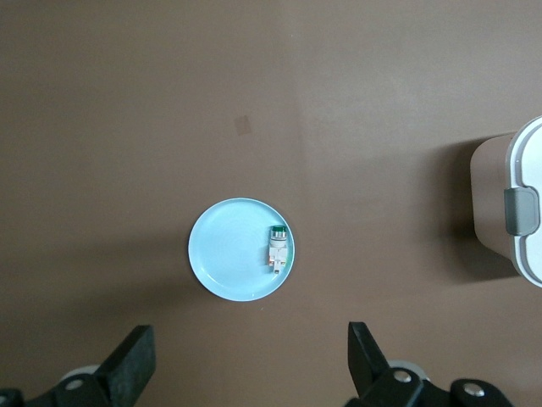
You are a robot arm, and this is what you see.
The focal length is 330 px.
The blue plate at pixel column 229, row 271 within 50 centimetres of the fingers' ends?
Answer:
yes
Is the box at pixel column 529, row 204 beyond where the jaws end up after a 40 centimetres advance along their pointing direction?
Answer:
no
What left-right and up-down translation of the end effector aligns it with the box at pixel column 529, row 204, leaving depth alone? (Unit: cm)
Answer:
34.7 centimetres to the right and 4.2 centimetres up in the tool frame.
